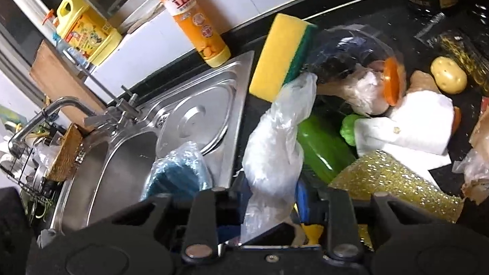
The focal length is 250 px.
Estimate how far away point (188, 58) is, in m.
0.57
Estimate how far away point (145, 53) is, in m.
0.58
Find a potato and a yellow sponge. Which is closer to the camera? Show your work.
Potato: at (450, 77), depth ≈ 21.1 cm
Yellow sponge: at (285, 50), depth ≈ 19.0 cm
Depths: 19.0 < 21.1
Closer to the camera: yellow sponge
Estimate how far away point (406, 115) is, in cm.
21.3
